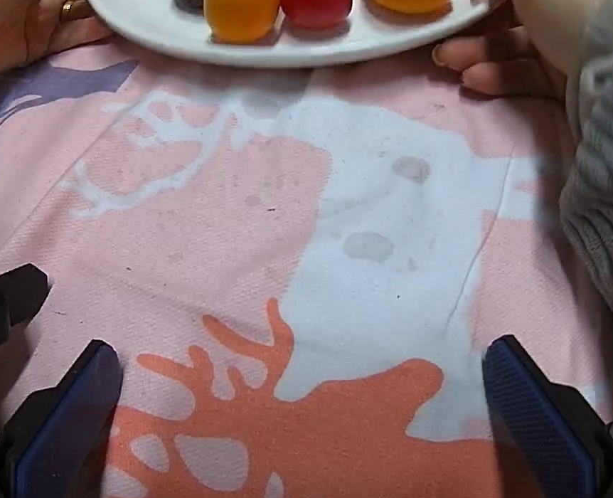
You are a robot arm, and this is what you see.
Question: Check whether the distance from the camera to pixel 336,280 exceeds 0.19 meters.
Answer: No.

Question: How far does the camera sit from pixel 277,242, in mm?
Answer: 137 millimeters.

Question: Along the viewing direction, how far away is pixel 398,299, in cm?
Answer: 12.4 centimeters.

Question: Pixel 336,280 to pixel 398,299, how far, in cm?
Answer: 1.9 centimeters.

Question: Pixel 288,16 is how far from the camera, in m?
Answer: 0.182 meters.

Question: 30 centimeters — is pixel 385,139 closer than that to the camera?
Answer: Yes.

